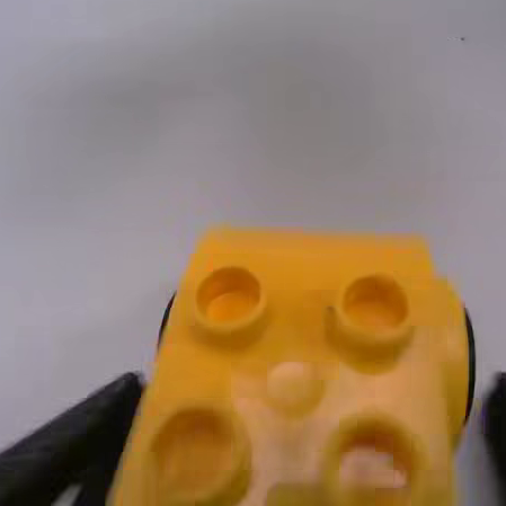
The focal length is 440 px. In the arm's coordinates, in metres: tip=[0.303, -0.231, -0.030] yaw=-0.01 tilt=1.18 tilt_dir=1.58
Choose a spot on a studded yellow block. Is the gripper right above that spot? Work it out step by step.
Studded yellow block: at (309, 384)
Spot straight below the gripper: (315, 399)
Offset right in the image: about 0.001 m
Offset up in the image: about -0.009 m, after correcting for the viewing angle (in raw pixels, the point is above the landing spot)
Image right, in the arm's axes = (cos(yaw), sin(yaw)) = (cos(-0.01), sin(-0.01)) = (1.000, -0.010)
Image up, in the arm's axes = (-sin(yaw), cos(yaw)) = (0.010, 1.000)
Move = offset right * image right + offset up * image up = 0.001 * (1.000, -0.010) + (-0.009) * (0.010, 1.000) = (0.001, -0.009) m
New position = tip + move = (0.303, -0.231) + (0.001, -0.009) = (0.304, -0.240) m
Distance to move = sqrt(0.001^2 + (-0.009)^2) = 0.009 m
Lined up (within 0.02 m)? 0.009 < 0.02, so yes
